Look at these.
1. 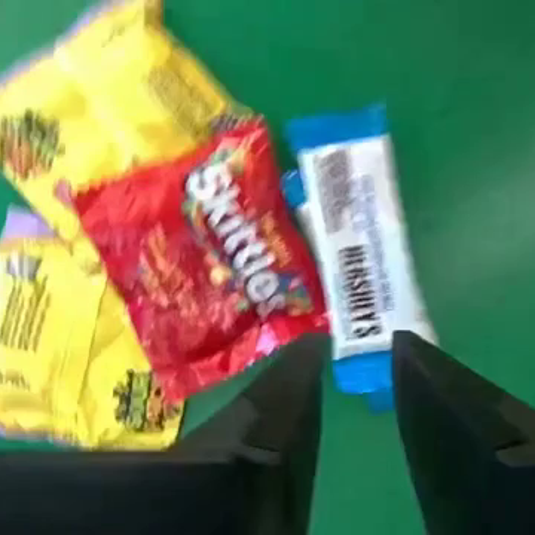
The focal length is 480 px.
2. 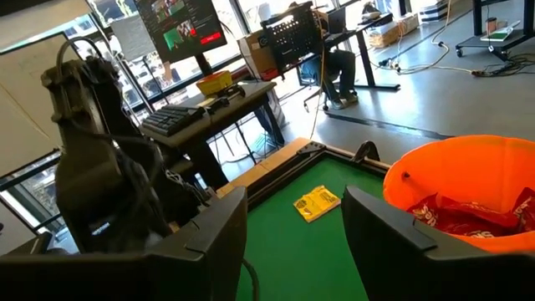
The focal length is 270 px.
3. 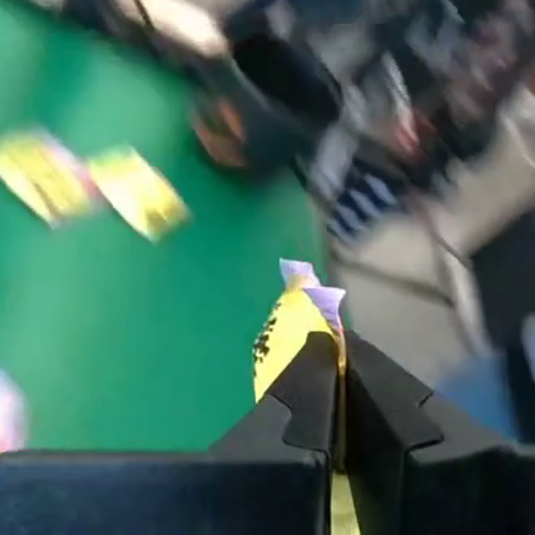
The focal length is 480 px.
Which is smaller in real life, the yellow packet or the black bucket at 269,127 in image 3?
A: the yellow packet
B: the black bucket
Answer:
A: the yellow packet
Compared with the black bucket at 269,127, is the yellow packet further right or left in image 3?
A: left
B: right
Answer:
A: left
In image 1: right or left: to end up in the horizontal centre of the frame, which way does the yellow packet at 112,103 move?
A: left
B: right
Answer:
B: right
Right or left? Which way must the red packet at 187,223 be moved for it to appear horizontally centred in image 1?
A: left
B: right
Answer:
B: right
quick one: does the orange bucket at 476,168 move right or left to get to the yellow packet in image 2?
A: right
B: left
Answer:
B: left
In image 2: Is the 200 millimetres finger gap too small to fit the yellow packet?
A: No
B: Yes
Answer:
A: No
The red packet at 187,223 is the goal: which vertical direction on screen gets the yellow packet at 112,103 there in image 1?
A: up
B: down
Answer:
B: down
